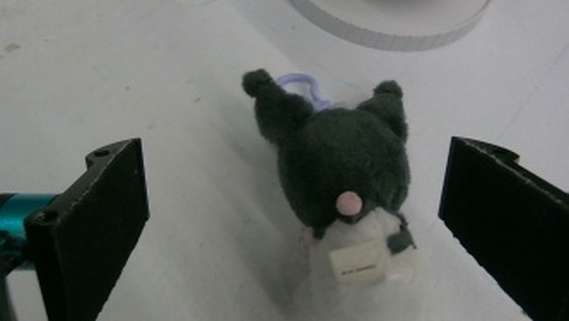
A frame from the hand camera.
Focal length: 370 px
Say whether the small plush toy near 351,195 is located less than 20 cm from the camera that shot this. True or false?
True
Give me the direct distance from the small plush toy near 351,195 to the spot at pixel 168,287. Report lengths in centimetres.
Around 10.1 cm
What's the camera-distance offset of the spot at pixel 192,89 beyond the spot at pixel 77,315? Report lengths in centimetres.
Around 16.0 cm
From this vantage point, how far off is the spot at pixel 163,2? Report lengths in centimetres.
Around 25.0 cm
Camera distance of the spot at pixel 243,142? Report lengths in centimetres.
Around 21.8 cm
